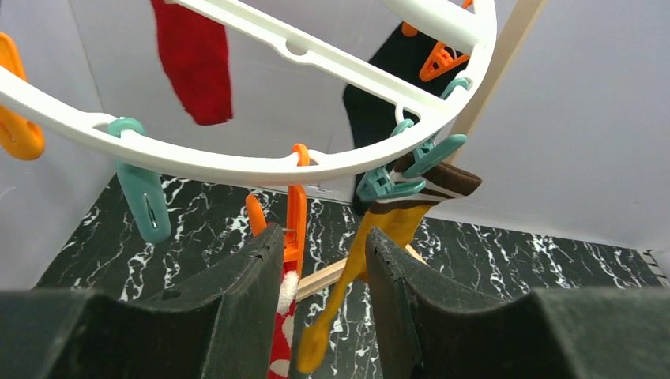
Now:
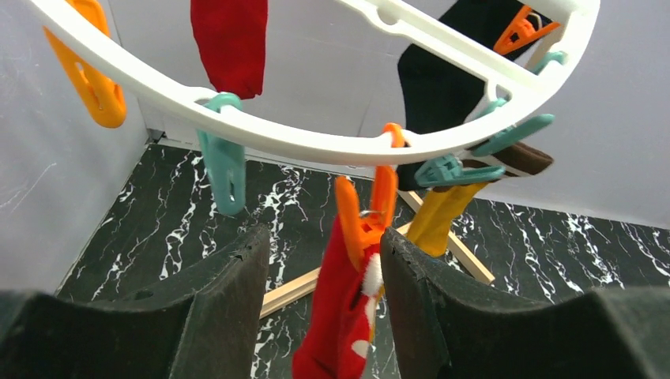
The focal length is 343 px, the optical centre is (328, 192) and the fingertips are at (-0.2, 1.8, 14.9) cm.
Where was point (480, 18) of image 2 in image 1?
[411, 50]
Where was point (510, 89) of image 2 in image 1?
[419, 112]
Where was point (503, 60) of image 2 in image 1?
[411, 86]
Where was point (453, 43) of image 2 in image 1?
[362, 71]
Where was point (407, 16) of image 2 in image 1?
[315, 47]
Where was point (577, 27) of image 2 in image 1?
[479, 57]
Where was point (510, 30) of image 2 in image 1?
[431, 60]
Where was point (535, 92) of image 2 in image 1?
[443, 115]
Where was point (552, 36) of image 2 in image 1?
[463, 66]
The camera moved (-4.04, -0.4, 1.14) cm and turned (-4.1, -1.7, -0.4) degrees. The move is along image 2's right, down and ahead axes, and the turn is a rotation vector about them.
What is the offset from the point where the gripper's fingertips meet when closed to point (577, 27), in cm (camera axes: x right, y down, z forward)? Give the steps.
Match in image 1: (479, 57)
Lens distortion: small
Without the rotation = (479, 57) rotated by (4.1, 1.7, 0.4) degrees = (497, 27)
Parallax in x = 497 - 577 = -80 px
Pixels from centre = 497 - 328 = 169 px
Depth = (focal length × move right - pixels from centre × move ahead) / parallax = (343 × (-4.04) - 169 × 1.14) / (-80) = (-1385.72 - 192.66) / (-80) = -1578.38 / (-80) = 19.7 cm
Right of the camera ≈ 14.5 cm
Down from the camera ≈ -9.7 cm
Offset = (right, down, depth) - fingertips = (14.5, -9.7, 19.7) - (-0.2, 1.8, 14.9) = (14.7, -11.5, 4.8) cm
If I closed now, would that point be between the fingertips? no
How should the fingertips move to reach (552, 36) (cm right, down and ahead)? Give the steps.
Match in image 1: (463, 66)
Lens distortion: small
Without the rotation = (463, 66) rotated by (4.1, 1.7, 0.4) degrees = (480, 37)
Parallax in x = 480 - 552 = -72 px
Pixels from centre = 480 - 328 = 152 px
Depth = (focal length × move right - pixels from centre × move ahead) / parallax = (343 × (-4.04) - 152 × 1.14) / (-72) = (-1385.72 - 173.28) / (-72) = -1559 / (-72) = 21.7 cm
Right of the camera ≈ 14.4 cm
Down from the camera ≈ -10.1 cm
Offset = (right, down, depth) - fingertips = (14.4, -10.1, 21.7) - (-0.2, 1.8, 14.9) = (14.6, -11.9, 6.8) cm
If I closed now, would that point be between the fingertips? no
